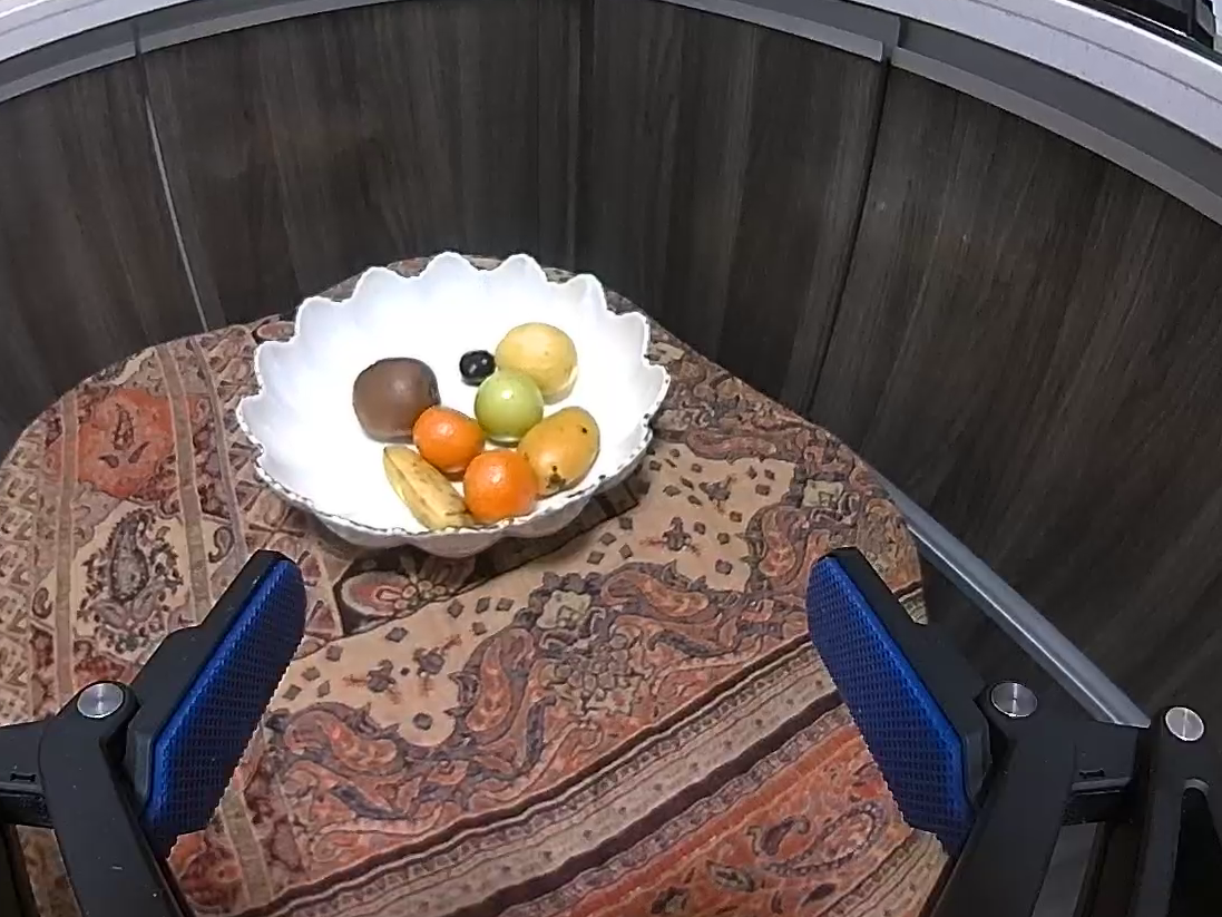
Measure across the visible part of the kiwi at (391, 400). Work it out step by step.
Real span ≈ 6.2 cm
Opposite edges: (352, 400), (439, 400)
Span in pixels = 439 - 352 = 87 px
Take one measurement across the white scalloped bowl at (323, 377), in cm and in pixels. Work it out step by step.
Real span ≈ 27.3 cm
Opposite edges: (255, 454), (647, 351)
Span in pixels = sqrt((647 - 255)^2 + (454 - 351)^2) = 405 px
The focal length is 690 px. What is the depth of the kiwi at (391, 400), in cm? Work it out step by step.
Depth = focal length * real span / span in pixels = 690 * 6.2 / 87 = 49.2 cm
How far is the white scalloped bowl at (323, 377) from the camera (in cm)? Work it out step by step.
Depth = focal length * real span / span in pixels = 690 * 27.3 / 405 = 46.5 cm
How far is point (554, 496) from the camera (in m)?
0.428
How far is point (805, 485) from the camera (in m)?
0.449
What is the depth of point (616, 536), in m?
0.419
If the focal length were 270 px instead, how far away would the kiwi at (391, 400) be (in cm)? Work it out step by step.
Depth = focal length * real span / span in pixels = 270 * 6.2 / 87 = 19.2 cm
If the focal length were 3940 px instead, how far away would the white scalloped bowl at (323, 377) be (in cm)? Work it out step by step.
Depth = focal length * real span / span in pixels = 3940 * 27.3 / 405 = 265.6 cm
